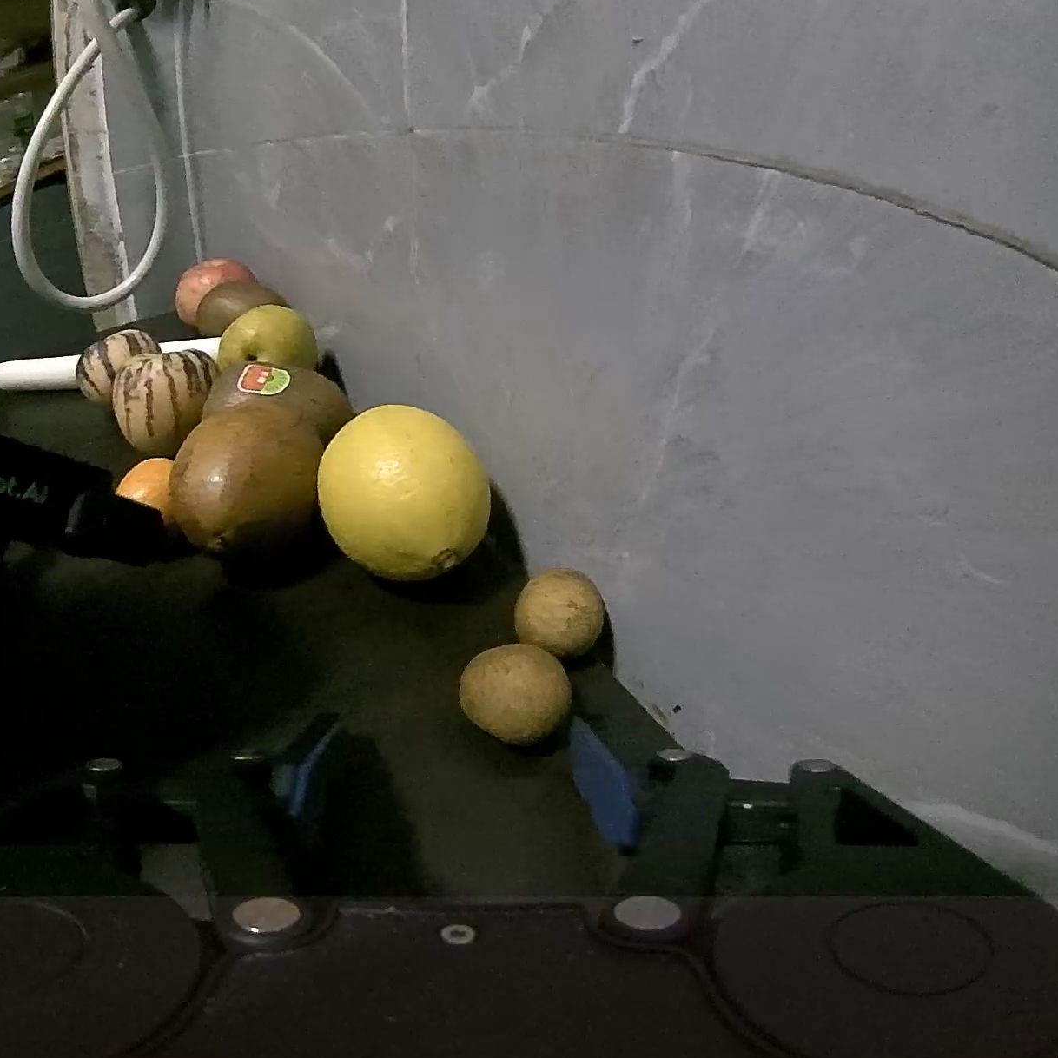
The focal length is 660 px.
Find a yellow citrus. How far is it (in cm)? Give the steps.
Position in the image: (404, 490)
Opposite edges: (351, 419), (453, 568)
Span in the image = sqrt((453 - 351)**2 + (568 - 419)**2) = 181 px
Physical span ~ 5.7 cm
Distance from the camera = focal length * physical span / span in the image = 660 * 5.7 / 181 = 20.8 cm
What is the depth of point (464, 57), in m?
0.153
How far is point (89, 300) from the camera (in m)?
0.583
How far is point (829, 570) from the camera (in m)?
0.117
